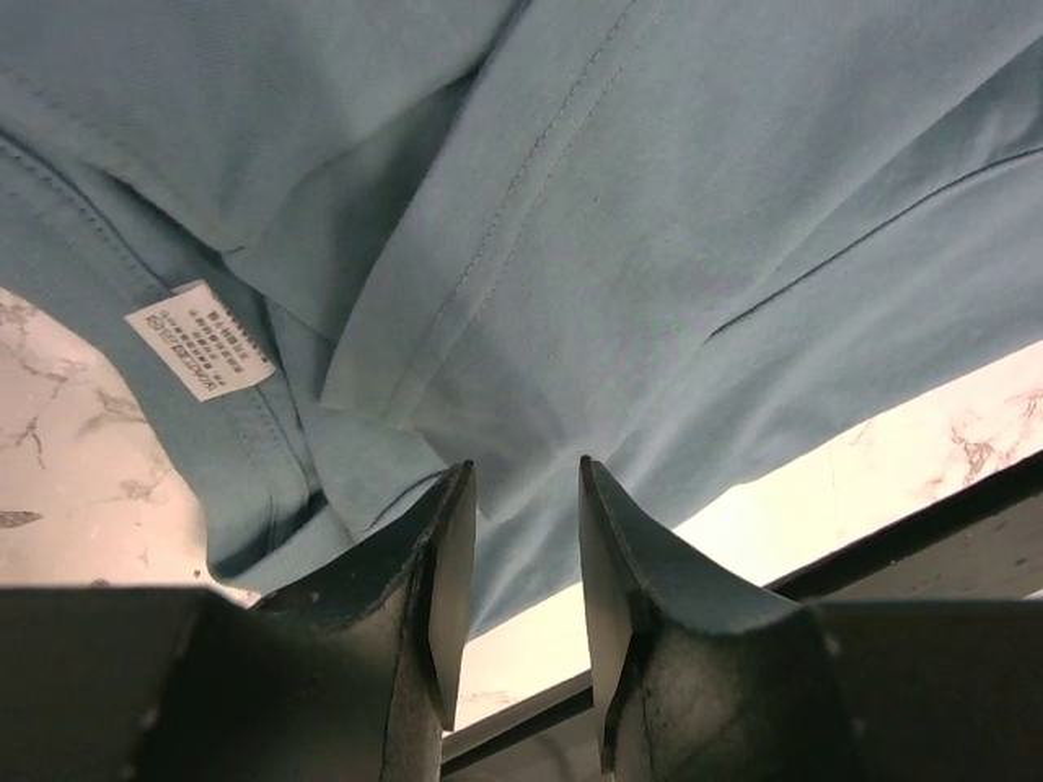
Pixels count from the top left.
The white label at <189, 329> is approximately 2.4 centimetres in width.
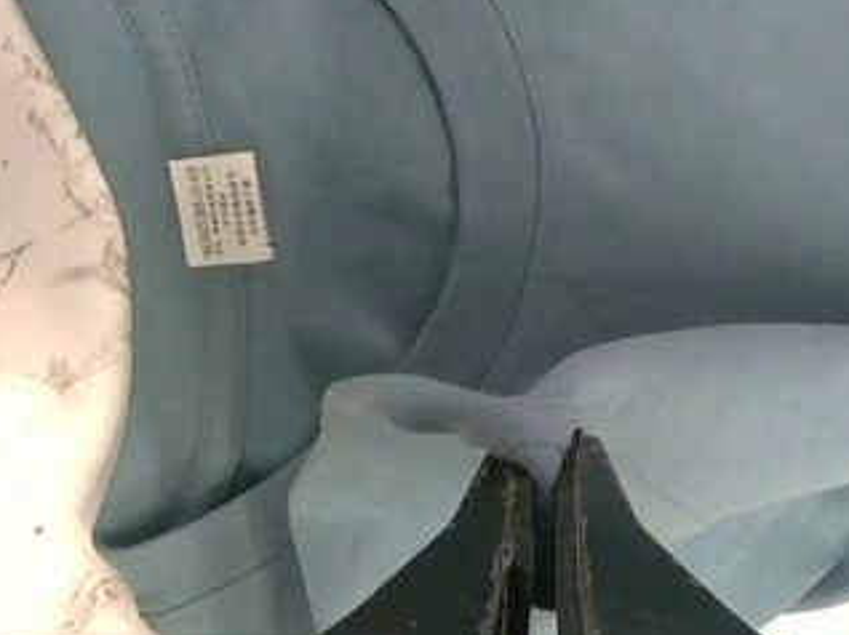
The white neck label at <220, 204> is approximately 1.9 centimetres in width.
